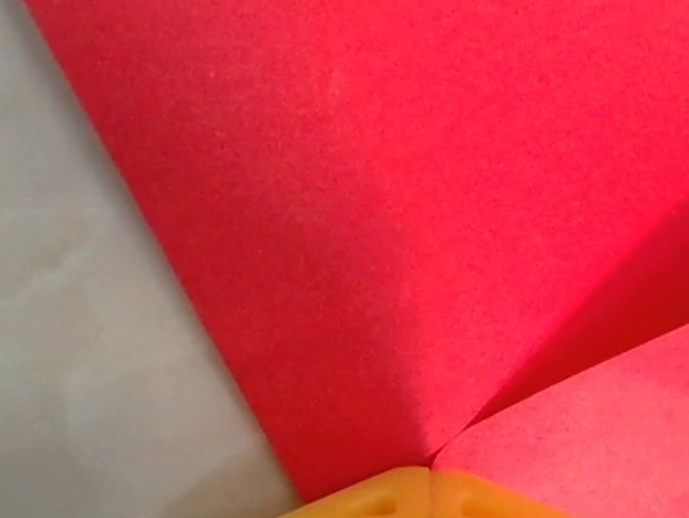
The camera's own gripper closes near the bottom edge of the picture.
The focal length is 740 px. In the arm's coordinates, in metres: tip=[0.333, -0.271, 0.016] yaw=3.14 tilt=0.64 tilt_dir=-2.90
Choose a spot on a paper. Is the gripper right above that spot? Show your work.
Paper: pixel (437, 119)
Spot straight below the gripper: (421, 500)
Gap right in the picture ≈ 0.002 m
Gap up in the picture ≈ 0.049 m
Picture right, in the arm's axes = (cos(yaw), sin(yaw)) = (cos(3.14), sin(3.14)) = (-1.000, 0.002)
Picture up, in the arm's axes = (-sin(yaw), cos(yaw)) = (-0.002, -1.000)
Move = gap right · picture right + gap up · picture up = 0.002 · (-1.000, 0.002) + 0.049 · (-0.002, -1.000) = (-0.002, -0.049) m
Goal = tip + move = (0.333, -0.271) + (-0.002, -0.049) = (0.331, -0.320) m
Distance to move = √((-0.002)² + (-0.049)²) = 0.049 m
Lined up (within 0.02 m)? 0.049 ≥ 0.02, so no
